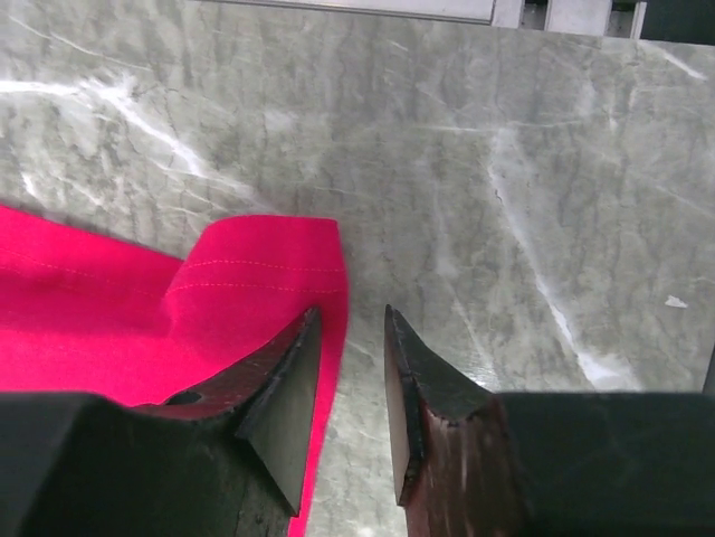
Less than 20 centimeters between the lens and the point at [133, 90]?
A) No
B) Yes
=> B
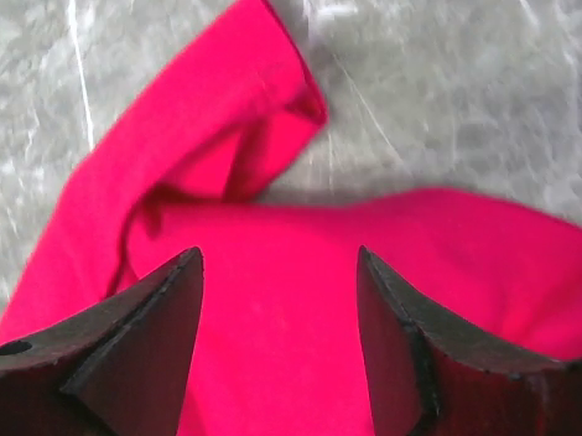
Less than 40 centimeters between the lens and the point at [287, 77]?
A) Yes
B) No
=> A
